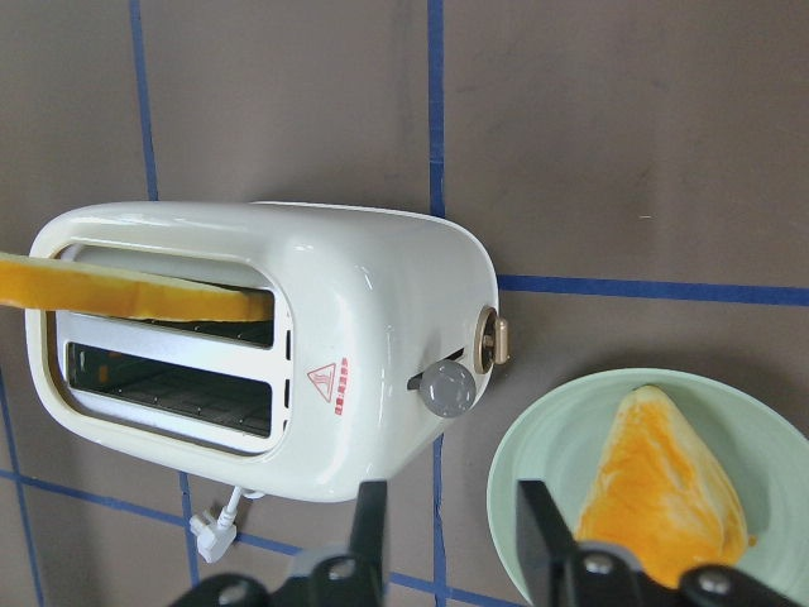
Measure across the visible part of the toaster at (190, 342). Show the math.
Actual size ≈ 25.3 cm
Edges: (27, 330), (490, 366)
Size in pixels = √((490 − 27)² + (366 − 330)²) = 464 px
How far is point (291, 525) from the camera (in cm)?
48.9
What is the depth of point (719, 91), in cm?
30.9
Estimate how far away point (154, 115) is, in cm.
45.7
